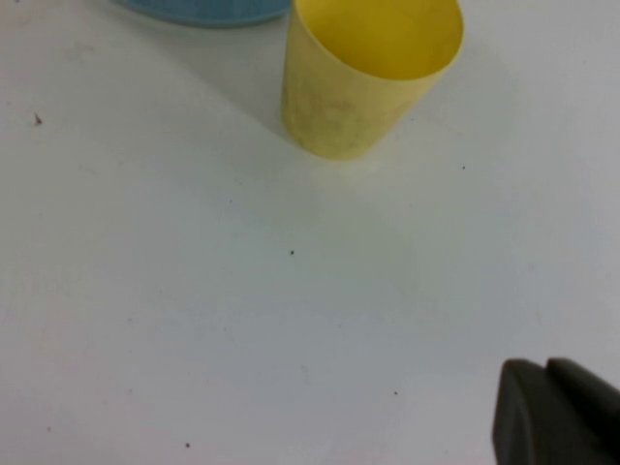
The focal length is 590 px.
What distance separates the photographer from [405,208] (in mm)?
321

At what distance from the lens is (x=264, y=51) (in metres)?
0.34

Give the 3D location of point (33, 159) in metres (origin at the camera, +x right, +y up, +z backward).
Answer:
(-0.130, 0.041, -0.281)

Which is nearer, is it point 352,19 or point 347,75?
point 347,75

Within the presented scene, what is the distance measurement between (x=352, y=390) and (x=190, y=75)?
0.19 meters

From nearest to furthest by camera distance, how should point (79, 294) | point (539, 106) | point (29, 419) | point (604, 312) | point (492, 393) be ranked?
point (29, 419)
point (79, 294)
point (492, 393)
point (604, 312)
point (539, 106)

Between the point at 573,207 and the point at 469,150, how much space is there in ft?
0.23

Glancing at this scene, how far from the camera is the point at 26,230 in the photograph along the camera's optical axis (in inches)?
10.53

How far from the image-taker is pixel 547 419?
0.09 m

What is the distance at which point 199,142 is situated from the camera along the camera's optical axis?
306 millimetres

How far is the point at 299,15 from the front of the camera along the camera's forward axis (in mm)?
243

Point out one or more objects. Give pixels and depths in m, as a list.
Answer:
- white table [195,292]: 0.275 m

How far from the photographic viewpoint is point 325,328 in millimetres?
284

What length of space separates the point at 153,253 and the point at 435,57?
6.33 inches

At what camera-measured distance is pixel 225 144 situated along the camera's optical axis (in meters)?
0.31

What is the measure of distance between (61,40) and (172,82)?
0.197 ft

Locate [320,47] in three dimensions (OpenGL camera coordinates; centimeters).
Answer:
(0.5, 8.0, -23.8)

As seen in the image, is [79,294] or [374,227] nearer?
[79,294]
